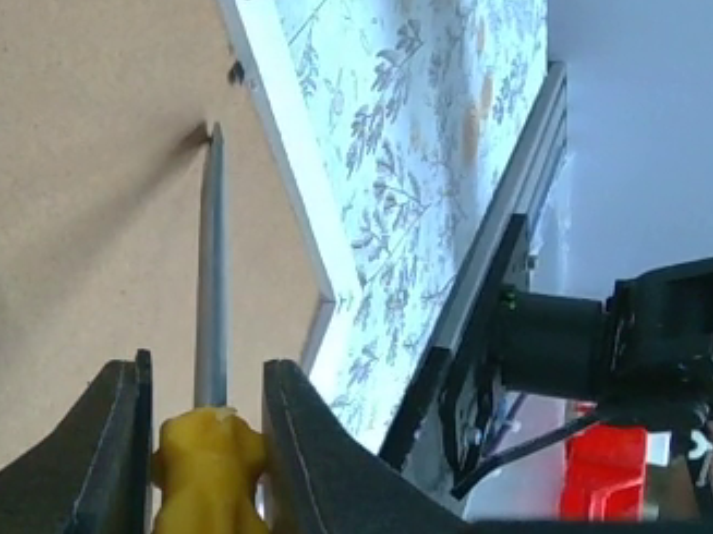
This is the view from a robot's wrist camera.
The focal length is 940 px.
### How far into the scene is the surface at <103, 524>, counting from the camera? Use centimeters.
7.8cm.

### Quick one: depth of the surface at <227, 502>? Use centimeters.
11.1cm.

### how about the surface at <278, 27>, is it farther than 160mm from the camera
Yep.

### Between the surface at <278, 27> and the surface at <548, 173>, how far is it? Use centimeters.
53.1cm.

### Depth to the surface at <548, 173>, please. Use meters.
0.791m.

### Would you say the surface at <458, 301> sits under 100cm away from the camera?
Yep.

